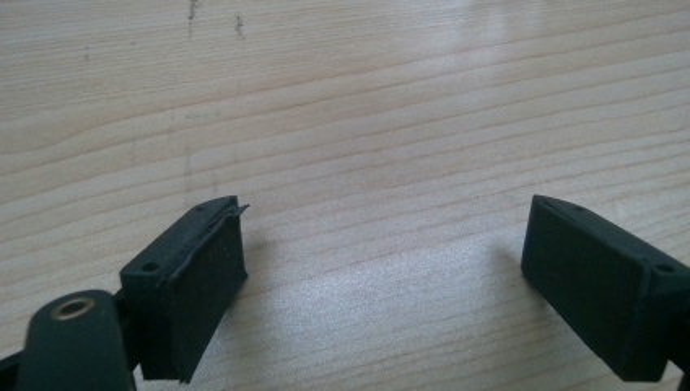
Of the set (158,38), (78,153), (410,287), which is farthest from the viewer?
(158,38)

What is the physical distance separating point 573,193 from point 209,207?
0.380 feet

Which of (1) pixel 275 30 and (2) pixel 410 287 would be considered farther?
(1) pixel 275 30

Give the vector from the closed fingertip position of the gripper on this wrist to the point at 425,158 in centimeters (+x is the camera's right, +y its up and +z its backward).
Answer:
(1.9, 2.1, -1.2)

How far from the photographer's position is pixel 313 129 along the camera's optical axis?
132 millimetres

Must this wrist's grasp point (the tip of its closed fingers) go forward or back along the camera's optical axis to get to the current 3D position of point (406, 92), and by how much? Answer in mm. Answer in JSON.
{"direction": "forward", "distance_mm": 26}

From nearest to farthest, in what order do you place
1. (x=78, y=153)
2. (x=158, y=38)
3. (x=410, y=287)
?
1. (x=410, y=287)
2. (x=78, y=153)
3. (x=158, y=38)

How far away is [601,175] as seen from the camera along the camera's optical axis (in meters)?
0.122

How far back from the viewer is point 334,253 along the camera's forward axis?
111 mm

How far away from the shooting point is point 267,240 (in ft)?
0.372

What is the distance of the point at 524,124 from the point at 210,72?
12.6 centimetres

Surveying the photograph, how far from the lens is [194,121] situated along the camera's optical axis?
0.134 meters

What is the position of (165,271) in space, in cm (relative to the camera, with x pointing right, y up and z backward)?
(-3.1, -1.3, -6.1)

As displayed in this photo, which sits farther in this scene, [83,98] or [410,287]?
[83,98]

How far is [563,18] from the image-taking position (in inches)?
6.14

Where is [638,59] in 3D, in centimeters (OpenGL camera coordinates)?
(12.1, 5.6, -14.5)

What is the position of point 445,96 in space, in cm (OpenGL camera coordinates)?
(3.9, 3.9, -13.8)

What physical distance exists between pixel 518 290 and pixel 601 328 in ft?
0.116

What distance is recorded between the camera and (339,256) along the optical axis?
111 mm

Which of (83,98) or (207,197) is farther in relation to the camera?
(83,98)

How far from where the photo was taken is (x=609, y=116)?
0.435 ft

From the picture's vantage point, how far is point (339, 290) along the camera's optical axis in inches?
4.17

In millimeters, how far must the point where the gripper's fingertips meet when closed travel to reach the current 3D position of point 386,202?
8

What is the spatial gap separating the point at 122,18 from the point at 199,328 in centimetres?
16.0

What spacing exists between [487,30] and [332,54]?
69 mm

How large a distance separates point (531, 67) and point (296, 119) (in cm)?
9.8

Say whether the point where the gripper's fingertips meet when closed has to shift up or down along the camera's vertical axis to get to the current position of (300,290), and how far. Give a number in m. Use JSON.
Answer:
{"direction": "down", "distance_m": 0.021}
